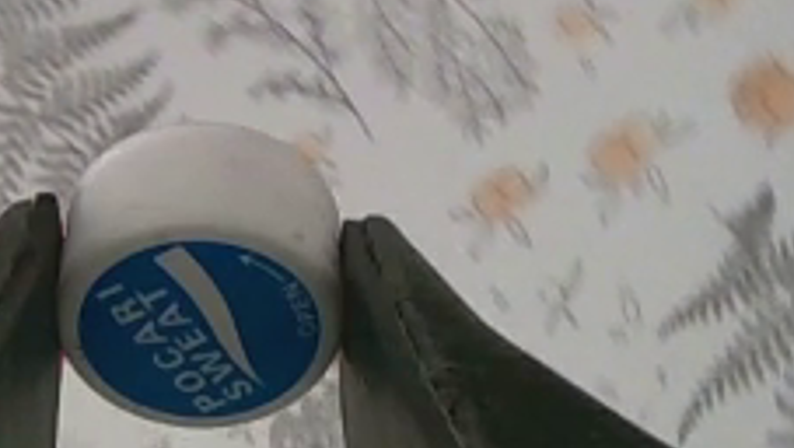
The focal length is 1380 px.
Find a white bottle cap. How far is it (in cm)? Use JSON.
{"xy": [201, 225], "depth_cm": 13.3}
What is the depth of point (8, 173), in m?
0.462
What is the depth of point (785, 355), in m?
0.357
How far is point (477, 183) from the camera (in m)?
0.400
